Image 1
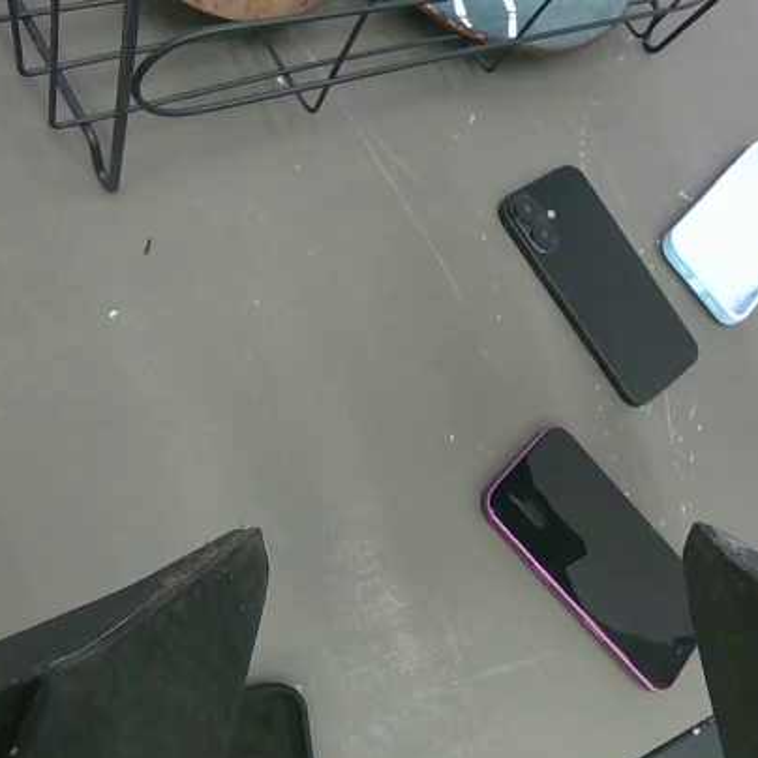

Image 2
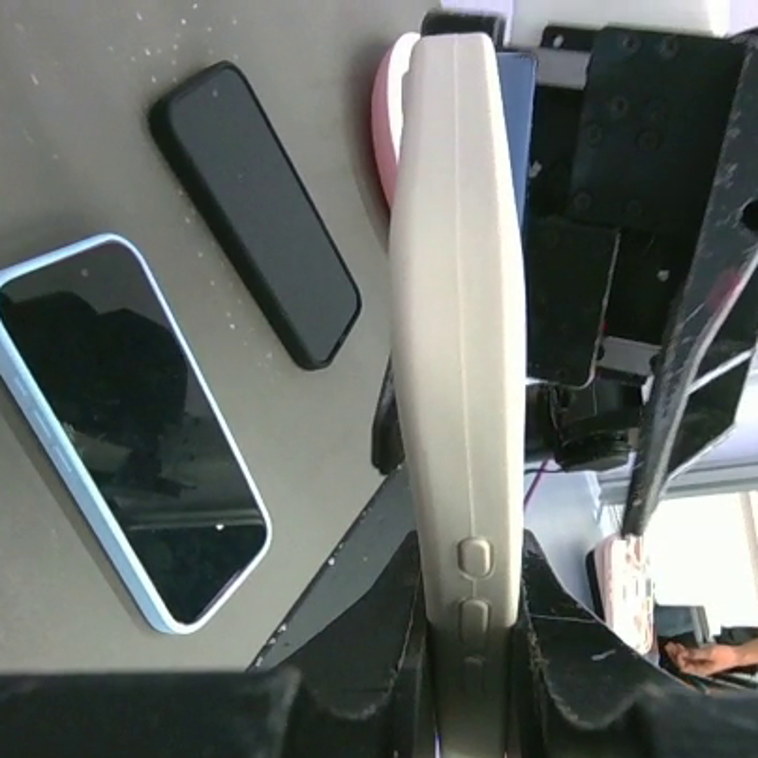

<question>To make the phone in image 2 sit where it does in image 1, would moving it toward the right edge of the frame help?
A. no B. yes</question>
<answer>B.</answer>
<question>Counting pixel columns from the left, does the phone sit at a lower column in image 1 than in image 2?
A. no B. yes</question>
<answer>A.</answer>
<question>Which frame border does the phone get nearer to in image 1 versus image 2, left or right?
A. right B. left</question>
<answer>A.</answer>
